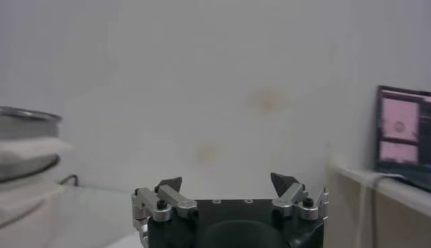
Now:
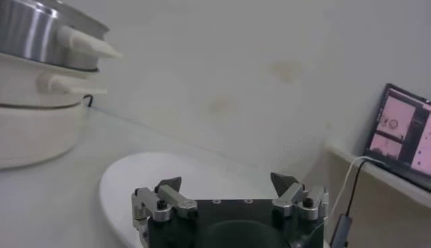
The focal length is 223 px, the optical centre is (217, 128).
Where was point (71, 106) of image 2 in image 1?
[25, 212]
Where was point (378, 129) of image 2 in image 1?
[383, 135]
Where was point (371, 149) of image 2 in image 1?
[382, 159]
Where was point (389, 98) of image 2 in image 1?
[384, 100]
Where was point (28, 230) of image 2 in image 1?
out of view
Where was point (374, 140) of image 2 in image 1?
[383, 148]
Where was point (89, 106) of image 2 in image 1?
[75, 186]
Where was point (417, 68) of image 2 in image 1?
[404, 63]
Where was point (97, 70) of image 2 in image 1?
[52, 163]
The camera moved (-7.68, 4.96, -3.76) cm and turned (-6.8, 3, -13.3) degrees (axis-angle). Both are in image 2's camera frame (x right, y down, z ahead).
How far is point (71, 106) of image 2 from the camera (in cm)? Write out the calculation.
In image 1: (25, 212)
Lens distortion: small
With the camera's turn undone = (25, 212) rotated by (6.8, -3, 13.3) degrees = (-3, 138)
Shift in x = -3 - 71 = -74 px
Pixels from centre = -3 - 217 = -220 px
Depth = (focal length · move right - pixels from centre · move ahead) / shift = (223 · (-7.68) - (-220) · (-3.76)) / (-74) = (-1712.64 - 827.2) / (-74) = -2539.84 / (-74) = 34.3 cm
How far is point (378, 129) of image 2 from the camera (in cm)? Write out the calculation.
In image 1: (383, 135)
Lens distortion: small
With the camera's turn undone = (383, 135) rotated by (6.8, -3, 13.3) degrees = (362, 144)
Shift in x = 362 - 378 = -16 px
Pixels from centre = 362 - 217 = 145 px
Depth = (focal length · move right - pixels from centre · move ahead) / shift = (223 · (-7.68) - 145 · (-3.76)) / (-16) = (-1712.64 - (-545.2)) / (-16) = -1167.44 / (-16) = 73.0 cm
